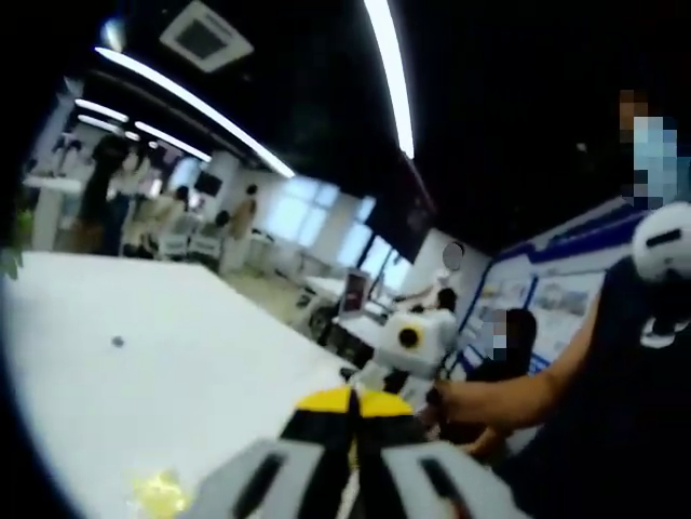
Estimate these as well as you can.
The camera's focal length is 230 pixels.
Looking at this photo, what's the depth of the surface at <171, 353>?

0.40 m.

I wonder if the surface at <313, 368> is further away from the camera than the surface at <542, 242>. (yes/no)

No.

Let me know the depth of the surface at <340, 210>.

4.62 m.

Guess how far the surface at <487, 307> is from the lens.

3.05 m.

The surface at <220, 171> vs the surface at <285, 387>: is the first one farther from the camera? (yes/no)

Yes.

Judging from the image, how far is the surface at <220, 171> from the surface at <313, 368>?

5.92 m.

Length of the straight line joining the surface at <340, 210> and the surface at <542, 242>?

3.80 m.

